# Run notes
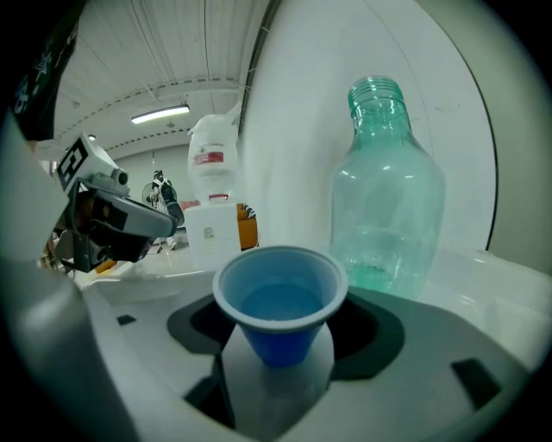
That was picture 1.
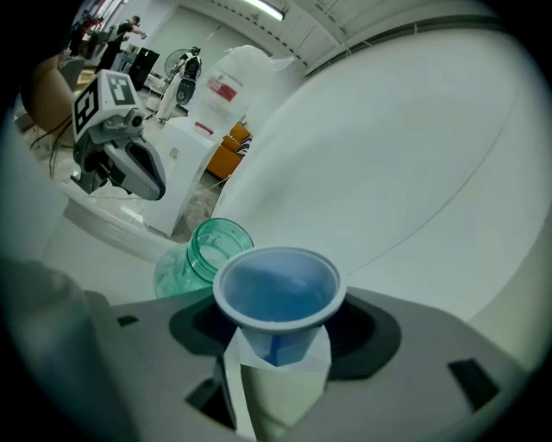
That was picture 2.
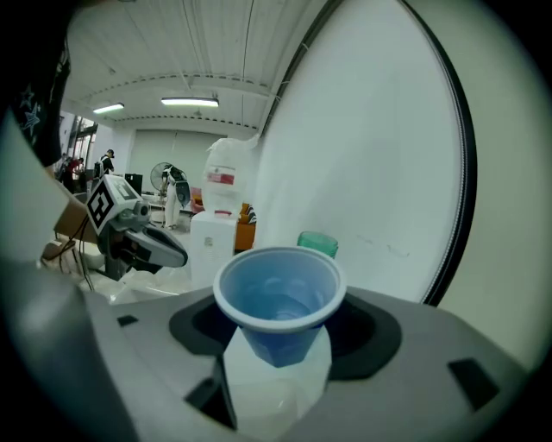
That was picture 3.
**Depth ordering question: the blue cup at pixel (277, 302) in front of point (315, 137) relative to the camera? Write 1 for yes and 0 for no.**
1

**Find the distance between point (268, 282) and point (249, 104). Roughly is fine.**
Approx. 335 cm

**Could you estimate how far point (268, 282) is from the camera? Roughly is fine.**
Approx. 11 cm

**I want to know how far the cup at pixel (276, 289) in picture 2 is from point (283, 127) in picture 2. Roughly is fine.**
Approx. 94 cm

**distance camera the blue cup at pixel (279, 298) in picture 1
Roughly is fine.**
Approx. 11 cm

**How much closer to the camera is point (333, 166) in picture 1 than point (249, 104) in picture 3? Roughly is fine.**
189 cm

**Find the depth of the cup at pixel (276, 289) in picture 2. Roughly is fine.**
Approx. 10 cm

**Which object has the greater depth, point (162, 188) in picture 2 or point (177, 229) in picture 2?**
Point (177, 229) in picture 2

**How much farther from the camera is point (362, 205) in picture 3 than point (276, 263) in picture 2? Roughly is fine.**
15 cm

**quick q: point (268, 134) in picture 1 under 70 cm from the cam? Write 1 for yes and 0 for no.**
0

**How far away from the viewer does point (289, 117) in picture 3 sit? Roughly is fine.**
Approx. 97 cm

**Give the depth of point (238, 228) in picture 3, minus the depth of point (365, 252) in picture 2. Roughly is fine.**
170 cm

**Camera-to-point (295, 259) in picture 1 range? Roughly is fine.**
Approx. 11 cm

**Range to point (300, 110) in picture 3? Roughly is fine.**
Approx. 73 cm

